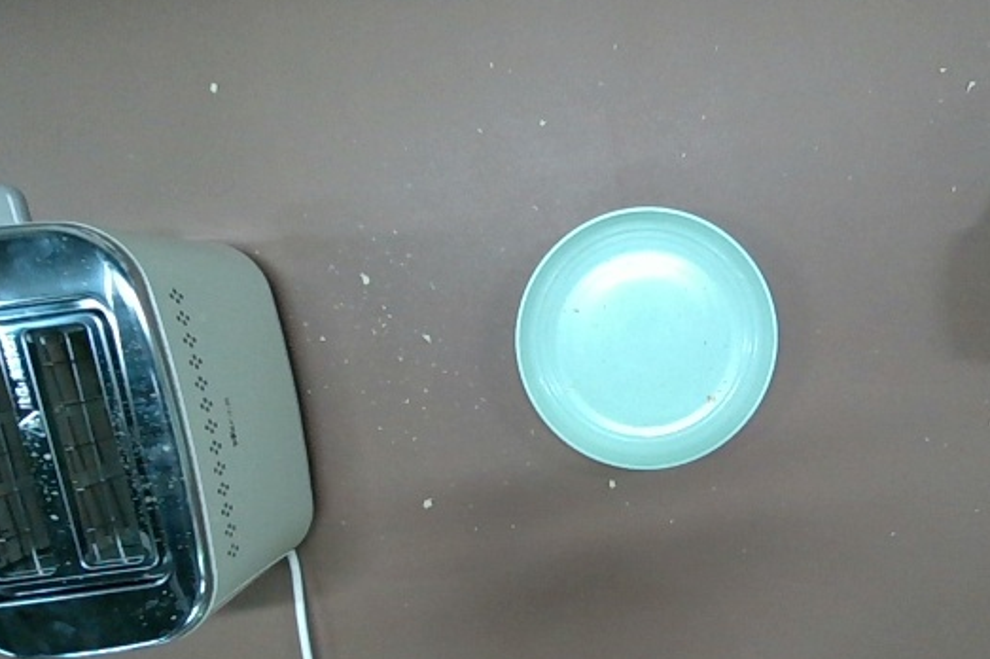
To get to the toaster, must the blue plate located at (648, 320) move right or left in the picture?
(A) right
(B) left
(B) left
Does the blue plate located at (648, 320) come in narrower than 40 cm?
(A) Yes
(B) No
(A) Yes
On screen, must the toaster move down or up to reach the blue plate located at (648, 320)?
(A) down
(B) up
(B) up
